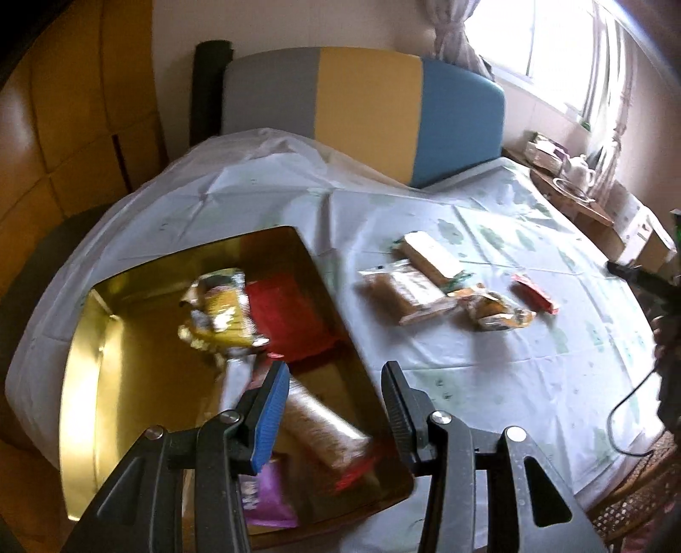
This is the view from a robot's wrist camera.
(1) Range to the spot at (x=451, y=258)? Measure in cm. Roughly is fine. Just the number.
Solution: 32
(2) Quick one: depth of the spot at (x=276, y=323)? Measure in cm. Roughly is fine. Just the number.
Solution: 23
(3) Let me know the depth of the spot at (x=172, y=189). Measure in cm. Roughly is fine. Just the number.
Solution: 48
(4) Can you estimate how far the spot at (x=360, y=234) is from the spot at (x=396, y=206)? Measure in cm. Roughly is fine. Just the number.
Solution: 12
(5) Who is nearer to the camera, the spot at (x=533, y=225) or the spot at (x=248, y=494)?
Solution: spot at (x=248, y=494)
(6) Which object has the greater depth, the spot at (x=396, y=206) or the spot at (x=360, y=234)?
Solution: spot at (x=396, y=206)
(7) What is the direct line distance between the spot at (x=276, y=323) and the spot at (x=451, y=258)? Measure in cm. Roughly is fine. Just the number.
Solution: 24
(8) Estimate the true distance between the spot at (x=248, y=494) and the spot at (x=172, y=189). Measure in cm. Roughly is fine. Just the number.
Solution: 60
